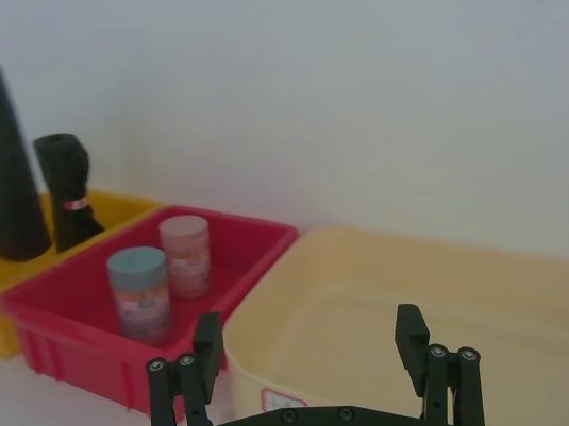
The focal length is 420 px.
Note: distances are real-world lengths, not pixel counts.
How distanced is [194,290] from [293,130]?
0.20 metres

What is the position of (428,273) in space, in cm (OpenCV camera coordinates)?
(14.7, 6.2, 42.6)

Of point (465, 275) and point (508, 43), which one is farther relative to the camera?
point (465, 275)

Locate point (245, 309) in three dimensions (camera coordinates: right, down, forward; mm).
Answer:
(-30, 75, 320)

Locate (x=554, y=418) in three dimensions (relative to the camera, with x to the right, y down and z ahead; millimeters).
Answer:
(208, 158, 312)

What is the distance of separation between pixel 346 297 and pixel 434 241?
0.367 feet

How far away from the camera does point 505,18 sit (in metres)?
0.34

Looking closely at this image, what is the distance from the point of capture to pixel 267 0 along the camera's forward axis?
1.346ft

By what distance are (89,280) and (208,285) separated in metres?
0.12

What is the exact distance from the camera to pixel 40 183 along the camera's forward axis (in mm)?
618

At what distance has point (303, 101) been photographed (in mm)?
432

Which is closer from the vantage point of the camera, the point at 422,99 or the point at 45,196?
the point at 422,99

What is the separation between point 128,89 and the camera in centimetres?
50.6

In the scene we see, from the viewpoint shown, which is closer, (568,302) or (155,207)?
(568,302)

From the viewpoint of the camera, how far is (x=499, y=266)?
0.39 meters

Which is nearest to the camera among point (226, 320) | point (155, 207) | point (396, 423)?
point (396, 423)

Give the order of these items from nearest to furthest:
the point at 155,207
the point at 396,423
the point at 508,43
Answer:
the point at 396,423
the point at 508,43
the point at 155,207

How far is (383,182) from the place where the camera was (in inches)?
17.04

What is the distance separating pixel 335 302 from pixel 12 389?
1.004 feet

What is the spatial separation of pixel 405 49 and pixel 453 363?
31.3cm

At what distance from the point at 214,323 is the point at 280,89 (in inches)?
12.77

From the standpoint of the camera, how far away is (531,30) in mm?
342

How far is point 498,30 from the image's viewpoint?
1.148 feet
